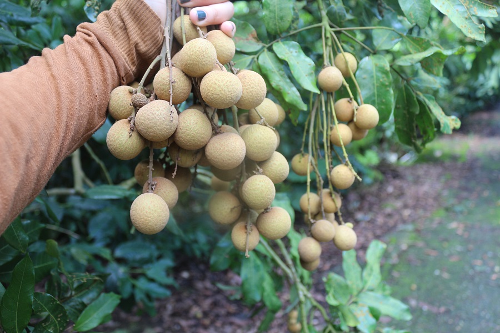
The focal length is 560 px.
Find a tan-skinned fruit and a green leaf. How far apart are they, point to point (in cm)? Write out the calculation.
Tan-skinned fruit: pixel (156, 120), depth ≈ 35.4 cm
Green leaf: pixel (376, 85), depth ≈ 48.7 cm
Gap across the image ≈ 17.3 cm
Depth gap = 48.7 − 35.4 = 13.3 cm
Straight-line distance = √(gap across the image² + depth gap²) = √(17.3² + 13.3²) = 21.8 cm
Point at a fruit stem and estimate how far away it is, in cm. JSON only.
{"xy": [150, 169], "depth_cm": 38.0}
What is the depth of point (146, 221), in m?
0.367
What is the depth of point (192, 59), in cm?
36.7
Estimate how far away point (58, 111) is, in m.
0.364
